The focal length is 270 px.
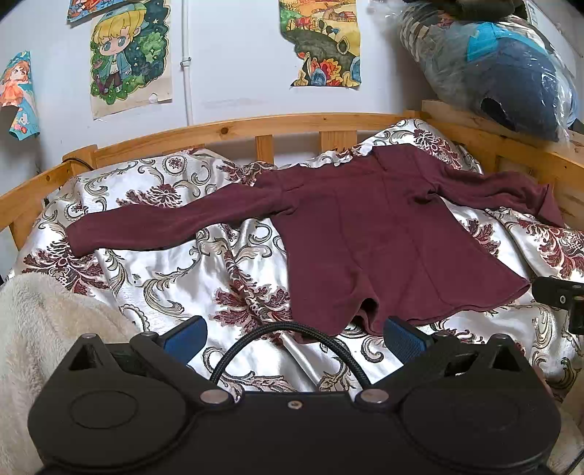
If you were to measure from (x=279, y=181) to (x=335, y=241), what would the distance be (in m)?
0.237

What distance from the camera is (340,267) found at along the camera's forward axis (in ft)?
1.318

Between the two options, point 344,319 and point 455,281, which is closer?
point 344,319

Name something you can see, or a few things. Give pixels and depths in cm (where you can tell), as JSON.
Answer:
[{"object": "thin white pipe", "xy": [187, 59], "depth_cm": 58.5}, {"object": "cream fleecy blanket", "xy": [44, 322]}]

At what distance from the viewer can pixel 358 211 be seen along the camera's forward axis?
1.736ft

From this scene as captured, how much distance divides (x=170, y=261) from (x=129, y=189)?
0.198 meters

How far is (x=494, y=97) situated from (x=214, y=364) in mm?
736

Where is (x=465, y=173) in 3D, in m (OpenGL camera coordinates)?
(0.399, 0.182, -0.534)

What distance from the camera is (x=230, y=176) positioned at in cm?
65.2

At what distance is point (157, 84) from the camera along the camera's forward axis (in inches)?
23.36

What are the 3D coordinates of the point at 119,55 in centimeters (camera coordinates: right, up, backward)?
(-50.3, 56.1, -50.4)

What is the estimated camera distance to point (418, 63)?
2.101 ft

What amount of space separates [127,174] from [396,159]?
63.7cm

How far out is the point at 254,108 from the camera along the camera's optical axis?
0.714 meters

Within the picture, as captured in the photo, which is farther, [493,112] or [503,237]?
[493,112]

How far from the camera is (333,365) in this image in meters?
0.251

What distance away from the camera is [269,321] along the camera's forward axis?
0.996 ft

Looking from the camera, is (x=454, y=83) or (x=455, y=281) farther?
(x=454, y=83)
